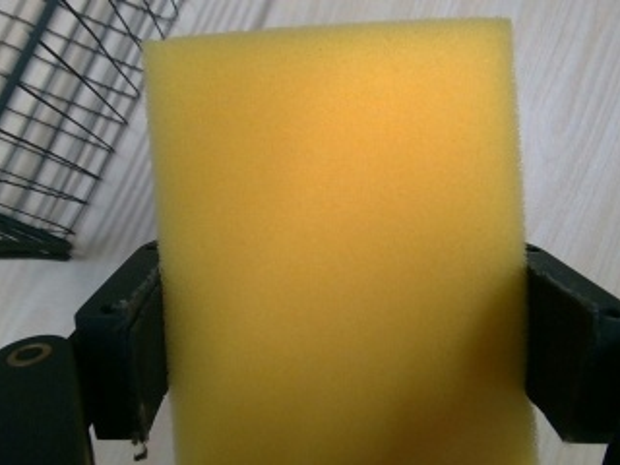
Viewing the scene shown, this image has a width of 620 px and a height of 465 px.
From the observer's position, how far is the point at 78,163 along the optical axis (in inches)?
7.05

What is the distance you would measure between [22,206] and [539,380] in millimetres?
196

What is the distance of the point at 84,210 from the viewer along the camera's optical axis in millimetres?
179

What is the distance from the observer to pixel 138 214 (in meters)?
0.18

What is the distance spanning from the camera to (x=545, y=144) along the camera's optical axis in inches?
7.88

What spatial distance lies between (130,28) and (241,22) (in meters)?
0.05

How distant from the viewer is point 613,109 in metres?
0.20

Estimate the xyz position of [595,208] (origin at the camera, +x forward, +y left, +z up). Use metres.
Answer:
(0.201, -0.135, 0.011)

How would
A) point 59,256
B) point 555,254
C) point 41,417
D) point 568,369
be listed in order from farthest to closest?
1. point 555,254
2. point 59,256
3. point 568,369
4. point 41,417

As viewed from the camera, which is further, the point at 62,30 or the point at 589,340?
the point at 62,30

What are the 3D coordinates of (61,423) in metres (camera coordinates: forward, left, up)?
(0.050, 0.030, -0.023)

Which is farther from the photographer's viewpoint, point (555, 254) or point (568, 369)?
point (555, 254)

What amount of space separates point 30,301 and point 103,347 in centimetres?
14.1

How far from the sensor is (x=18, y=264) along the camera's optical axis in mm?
176

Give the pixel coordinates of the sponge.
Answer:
(338, 241)

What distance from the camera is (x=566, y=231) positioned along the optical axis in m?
0.20

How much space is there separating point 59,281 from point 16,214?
34mm

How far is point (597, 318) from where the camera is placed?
6.6 cm
